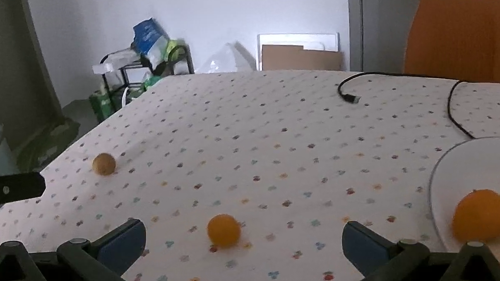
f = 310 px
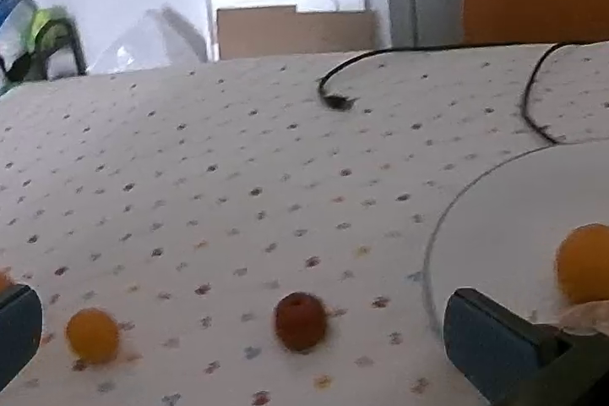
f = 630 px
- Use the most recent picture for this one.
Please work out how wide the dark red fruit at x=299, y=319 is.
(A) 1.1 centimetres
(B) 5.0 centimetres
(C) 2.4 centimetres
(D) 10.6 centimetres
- C
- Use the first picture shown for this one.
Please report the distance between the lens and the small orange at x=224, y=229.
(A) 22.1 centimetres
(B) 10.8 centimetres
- A
